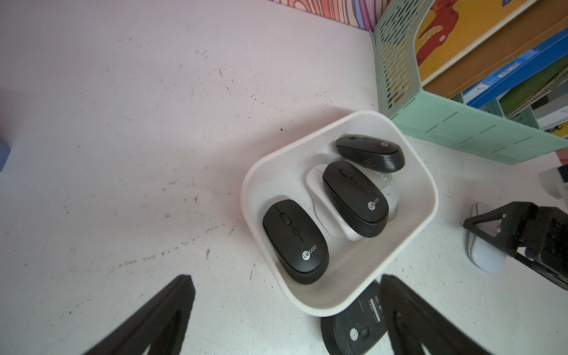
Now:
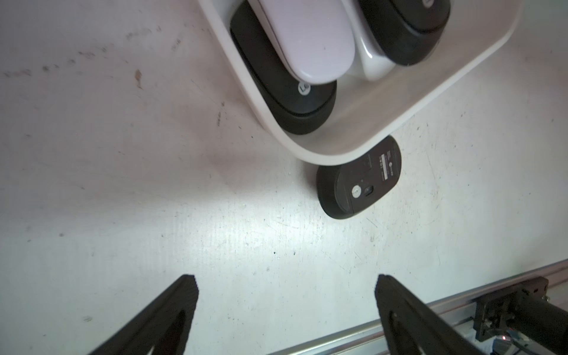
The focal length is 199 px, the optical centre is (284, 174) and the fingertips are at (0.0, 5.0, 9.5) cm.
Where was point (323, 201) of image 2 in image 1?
[327, 344]
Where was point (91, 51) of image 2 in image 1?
[187, 241]
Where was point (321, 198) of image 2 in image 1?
[325, 341]
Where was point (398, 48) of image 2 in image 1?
[361, 230]
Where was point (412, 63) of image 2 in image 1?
[374, 236]
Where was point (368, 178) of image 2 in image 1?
[362, 321]
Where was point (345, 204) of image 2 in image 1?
[346, 348]
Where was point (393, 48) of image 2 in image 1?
[358, 229]
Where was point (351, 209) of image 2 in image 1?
[352, 352]
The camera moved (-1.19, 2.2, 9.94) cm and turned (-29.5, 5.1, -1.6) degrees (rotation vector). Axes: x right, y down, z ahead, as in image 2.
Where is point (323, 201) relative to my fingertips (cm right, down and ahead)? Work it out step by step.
Match in image 1: (327, 344)
Lens distortion: small
Corrected for the turn = (327, 344) rotated by (29.5, -5.1, 1.6) degrees = (299, 212)
Parallax in x = 299 - 323 = -24 px
Pixels from centre = 299 - 284 = 15 px
Depth = (focal length * move right - pixels from centre * move ahead) / parallax = (199 * (-1.19) - 15 * 9.94) / (-24) = (-236.81 - 149.1) / (-24) = -385.91 / (-24) = 16.1 cm
Right of the camera ≈ 3.1 cm
Down from the camera ≈ 2.0 cm
From the fingertips = (right, down, depth) - fingertips = (3.1, 2.0, 16.1) - (0.0, 5.0, 9.5) = (3.1, -3.0, 6.6) cm
Would the fingertips close on that exact spot? no
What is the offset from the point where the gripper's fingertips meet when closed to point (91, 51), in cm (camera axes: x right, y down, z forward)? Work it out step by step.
Match in image 1: (187, 241)
Lens distortion: small, but non-square pixels can throw off triangulation
Depth ≈ 12.5 cm
Right of the camera ≈ -12.2 cm
Down from the camera ≈ -7.3 cm
From the fingertips = (right, down, depth) - fingertips = (-12.2, -7.3, 12.5) - (0.0, 5.0, 9.5) = (-12.2, -12.3, 3.0) cm
Would the fingertips close on that exact spot? no
